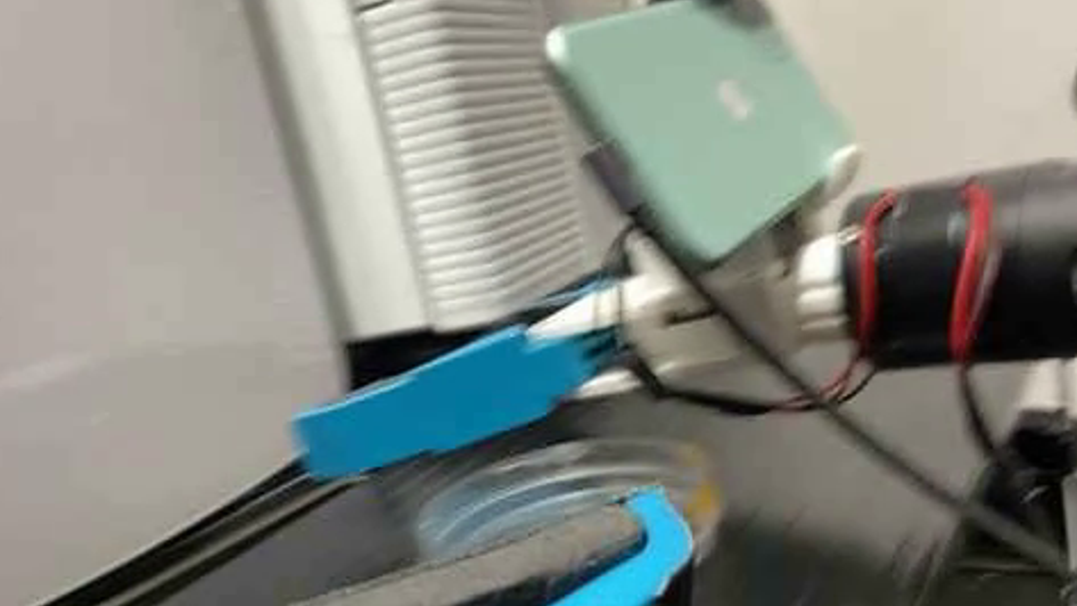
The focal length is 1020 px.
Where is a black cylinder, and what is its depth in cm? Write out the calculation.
Location: (1066, 301)
Opposite edges: (1006, 169), (1021, 357)
Size in pixels = √((1021 − 1006)² + (357 − 169)²) = 189 px
Real size ≈ 5.2 cm
Depth = focal length × real size ÷ size in pixels = 1020 × 5.2 ÷ 189 = 28.1 cm
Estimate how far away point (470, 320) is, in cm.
52.8
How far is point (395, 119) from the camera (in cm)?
50.7
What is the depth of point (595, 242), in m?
0.63
